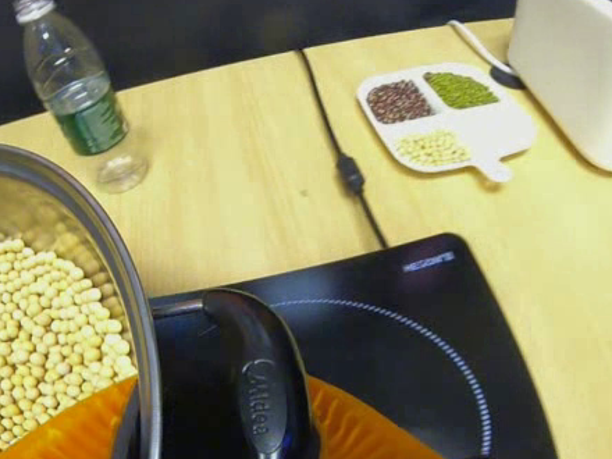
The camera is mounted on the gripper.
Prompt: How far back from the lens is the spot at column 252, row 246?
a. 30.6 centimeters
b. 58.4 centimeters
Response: a

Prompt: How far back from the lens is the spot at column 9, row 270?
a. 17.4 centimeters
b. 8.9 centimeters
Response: a

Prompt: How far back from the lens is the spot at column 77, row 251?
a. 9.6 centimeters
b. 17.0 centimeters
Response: b

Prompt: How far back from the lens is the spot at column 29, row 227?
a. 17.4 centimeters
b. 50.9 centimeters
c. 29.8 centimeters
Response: a

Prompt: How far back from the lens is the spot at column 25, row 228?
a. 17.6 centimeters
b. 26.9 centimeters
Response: a

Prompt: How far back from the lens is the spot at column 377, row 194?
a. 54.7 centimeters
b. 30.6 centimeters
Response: b

